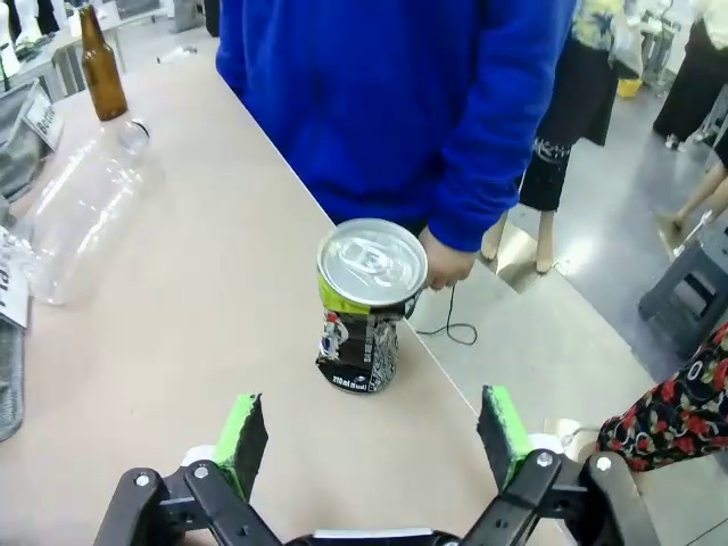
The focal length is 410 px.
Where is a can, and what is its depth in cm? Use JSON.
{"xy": [372, 262], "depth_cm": 19.1}
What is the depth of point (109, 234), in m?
0.355
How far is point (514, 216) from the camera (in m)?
1.728
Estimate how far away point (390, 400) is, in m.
0.258
